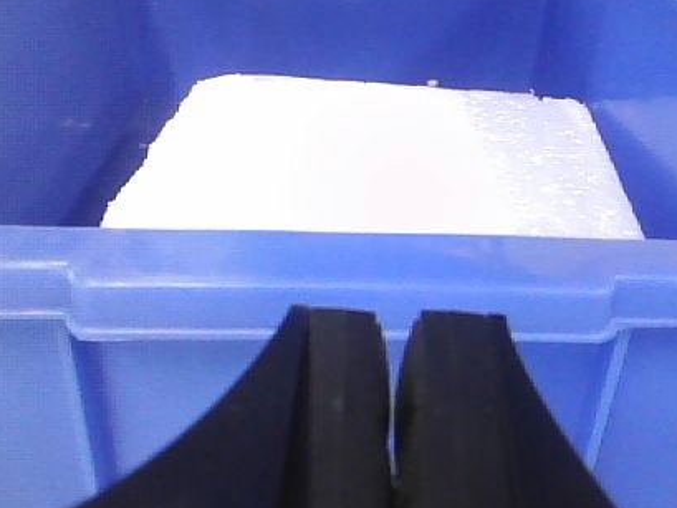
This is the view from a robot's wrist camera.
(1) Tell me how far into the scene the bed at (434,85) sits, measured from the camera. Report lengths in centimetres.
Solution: I don't see any bed in this image.
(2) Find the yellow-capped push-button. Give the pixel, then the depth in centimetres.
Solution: I can't find the yellow-capped push-button in this picture.
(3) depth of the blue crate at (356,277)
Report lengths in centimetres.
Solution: roughly 17.7 cm
